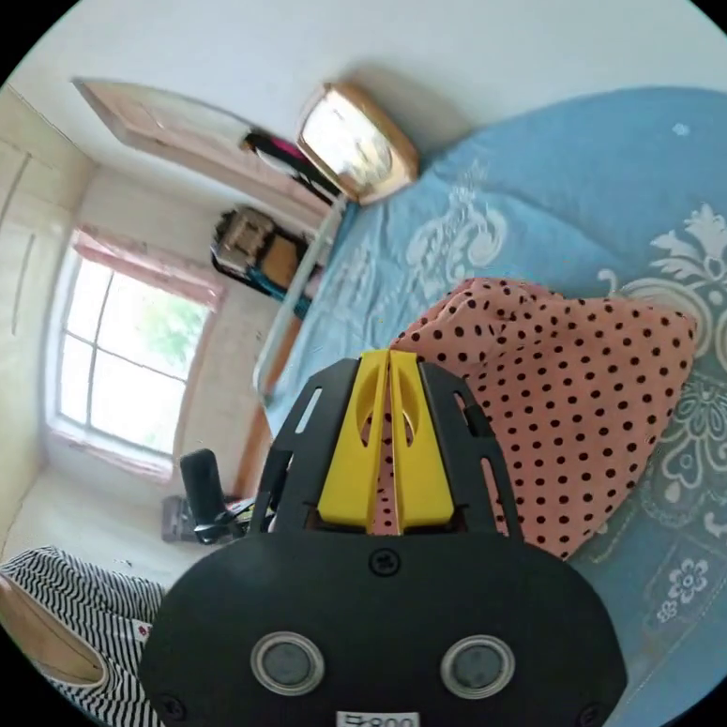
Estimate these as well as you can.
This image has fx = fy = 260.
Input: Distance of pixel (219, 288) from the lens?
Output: approximately 2.94 m
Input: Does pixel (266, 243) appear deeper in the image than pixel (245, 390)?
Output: no
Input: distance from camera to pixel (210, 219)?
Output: approximately 2.64 m
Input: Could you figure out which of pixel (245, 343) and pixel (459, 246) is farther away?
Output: pixel (245, 343)
